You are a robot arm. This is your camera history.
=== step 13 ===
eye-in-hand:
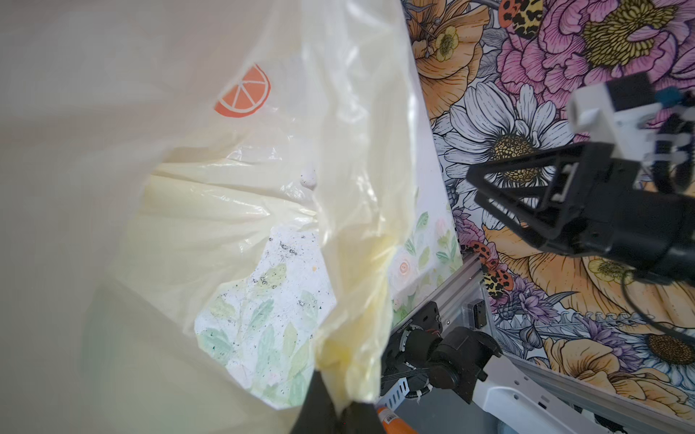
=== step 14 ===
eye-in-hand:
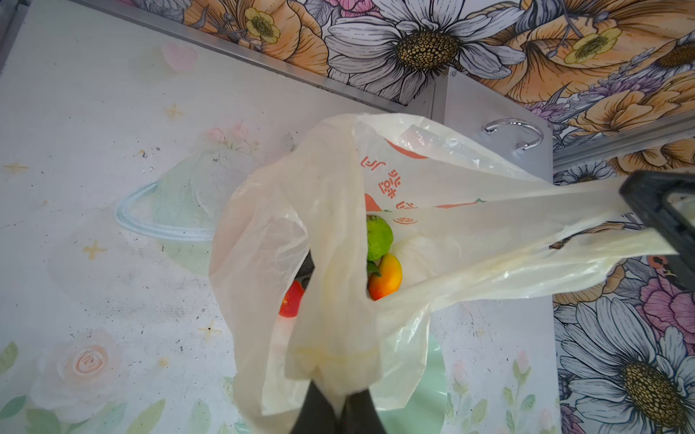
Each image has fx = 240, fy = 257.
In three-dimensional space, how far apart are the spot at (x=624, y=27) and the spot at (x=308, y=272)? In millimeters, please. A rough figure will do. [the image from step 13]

590 mm

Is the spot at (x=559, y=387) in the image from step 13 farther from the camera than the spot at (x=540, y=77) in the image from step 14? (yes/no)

Yes

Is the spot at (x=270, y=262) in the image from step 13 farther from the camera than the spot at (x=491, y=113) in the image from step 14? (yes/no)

No

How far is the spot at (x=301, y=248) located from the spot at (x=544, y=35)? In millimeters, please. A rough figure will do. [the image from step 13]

552 mm

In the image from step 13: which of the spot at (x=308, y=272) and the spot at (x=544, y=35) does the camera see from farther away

The spot at (x=544, y=35)

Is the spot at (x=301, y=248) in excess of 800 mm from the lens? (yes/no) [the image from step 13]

No

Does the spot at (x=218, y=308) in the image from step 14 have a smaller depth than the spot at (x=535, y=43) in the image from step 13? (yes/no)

Yes

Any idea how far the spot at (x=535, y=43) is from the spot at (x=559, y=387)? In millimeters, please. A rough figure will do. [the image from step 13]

697 mm

